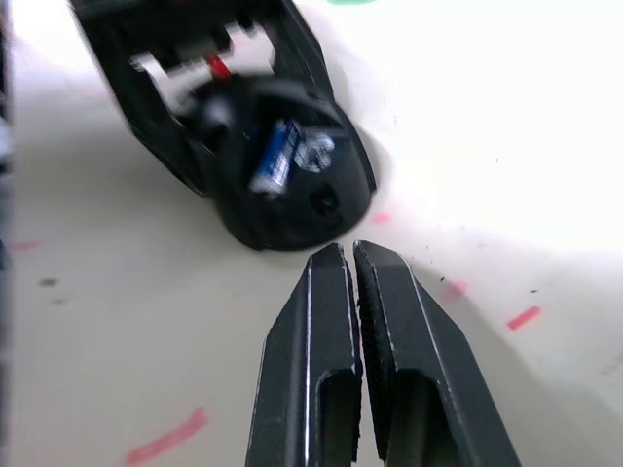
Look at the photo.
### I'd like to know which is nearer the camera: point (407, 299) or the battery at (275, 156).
That's point (407, 299).

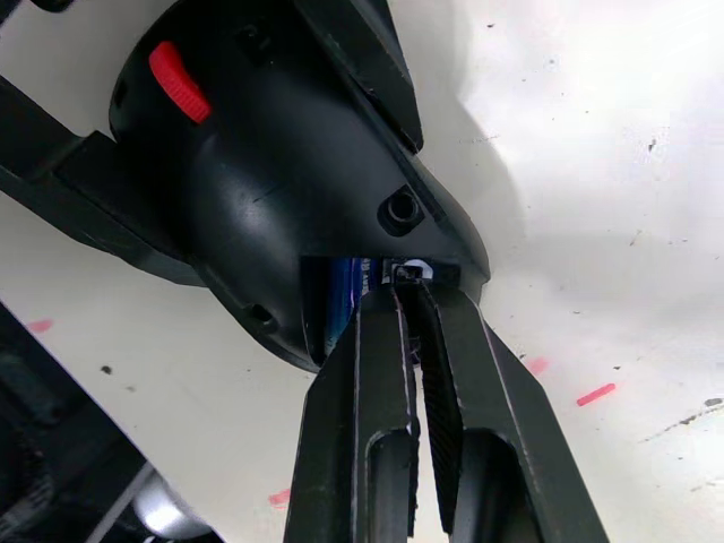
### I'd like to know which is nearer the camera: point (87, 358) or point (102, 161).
That's point (102, 161).

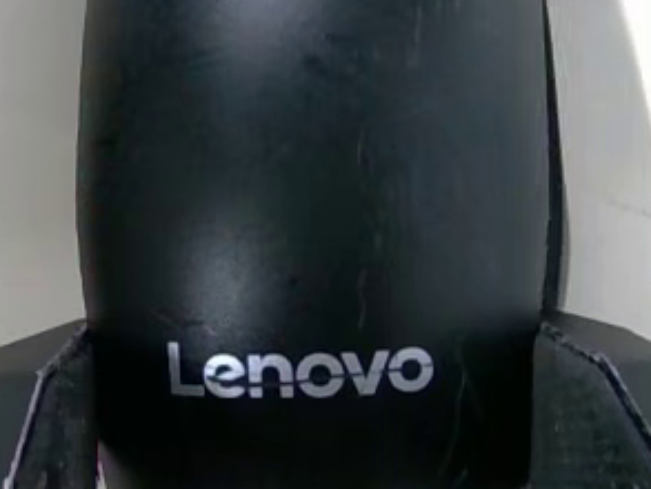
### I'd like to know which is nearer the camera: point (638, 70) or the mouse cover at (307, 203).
That's the mouse cover at (307, 203).

